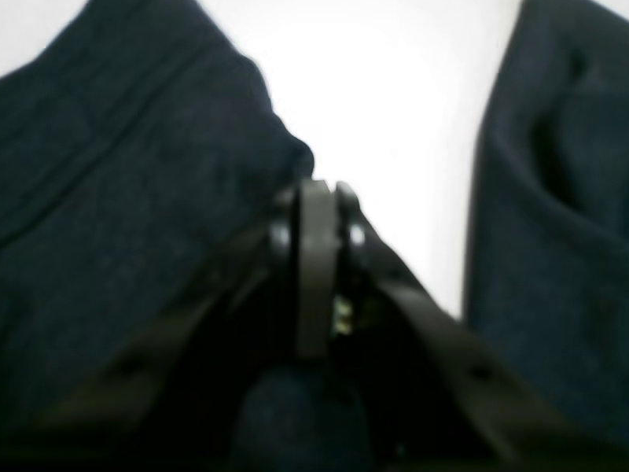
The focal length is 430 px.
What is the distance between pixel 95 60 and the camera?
0.13 m

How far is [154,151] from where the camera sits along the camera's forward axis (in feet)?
0.44

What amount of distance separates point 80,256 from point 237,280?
6.9cm

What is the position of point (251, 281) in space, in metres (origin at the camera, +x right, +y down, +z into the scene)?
(-0.013, 0.009, 0.086)

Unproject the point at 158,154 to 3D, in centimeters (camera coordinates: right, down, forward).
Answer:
(-4.9, -2.6, 13.3)

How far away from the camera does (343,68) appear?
5.61 inches

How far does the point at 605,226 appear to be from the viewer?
139 mm

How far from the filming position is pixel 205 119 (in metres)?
0.14

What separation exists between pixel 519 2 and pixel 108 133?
151 mm

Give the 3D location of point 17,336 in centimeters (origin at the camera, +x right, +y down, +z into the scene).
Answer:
(-8.5, 2.9, 12.0)

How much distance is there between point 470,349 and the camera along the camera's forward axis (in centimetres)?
6.8

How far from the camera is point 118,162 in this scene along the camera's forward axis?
0.13 metres

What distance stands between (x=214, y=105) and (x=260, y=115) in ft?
0.05

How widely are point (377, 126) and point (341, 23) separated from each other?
39 mm

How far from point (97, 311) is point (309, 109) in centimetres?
9.0

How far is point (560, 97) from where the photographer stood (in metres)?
0.15

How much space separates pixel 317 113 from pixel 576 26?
10.1 cm

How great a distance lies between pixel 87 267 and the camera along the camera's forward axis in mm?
126
